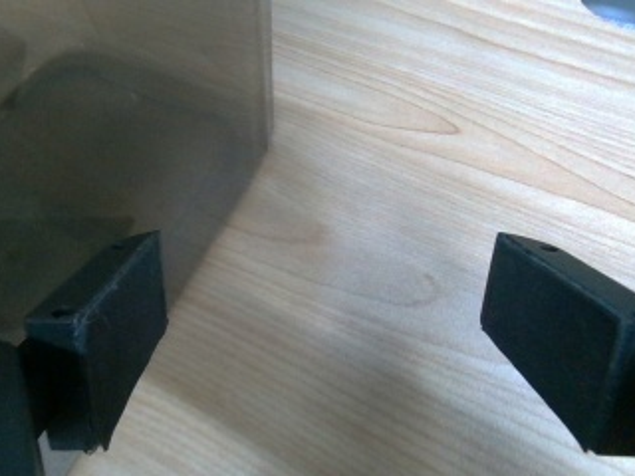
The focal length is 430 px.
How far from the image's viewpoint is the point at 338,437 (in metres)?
0.124

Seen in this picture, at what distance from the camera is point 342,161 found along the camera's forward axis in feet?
0.537

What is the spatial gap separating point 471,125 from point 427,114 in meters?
0.017

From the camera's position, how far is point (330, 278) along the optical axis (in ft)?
0.474

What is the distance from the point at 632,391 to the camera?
0.229ft

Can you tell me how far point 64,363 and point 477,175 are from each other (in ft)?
0.468

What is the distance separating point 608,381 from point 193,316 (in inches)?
4.36

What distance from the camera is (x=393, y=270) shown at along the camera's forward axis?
0.145 metres

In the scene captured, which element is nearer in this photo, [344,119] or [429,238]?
[429,238]

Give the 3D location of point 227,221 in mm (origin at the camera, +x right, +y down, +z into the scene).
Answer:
(-33, -6, 154)

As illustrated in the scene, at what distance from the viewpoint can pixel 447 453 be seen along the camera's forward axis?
12.3cm

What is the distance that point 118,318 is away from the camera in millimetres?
72

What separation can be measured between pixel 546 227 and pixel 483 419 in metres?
0.067

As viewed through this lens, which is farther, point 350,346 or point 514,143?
point 514,143

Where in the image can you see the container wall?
(62,119)

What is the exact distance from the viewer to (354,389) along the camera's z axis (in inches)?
5.11

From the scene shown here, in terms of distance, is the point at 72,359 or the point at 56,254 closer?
the point at 72,359

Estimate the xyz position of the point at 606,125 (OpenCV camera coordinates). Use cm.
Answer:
(10.6, -4.1, 16.7)
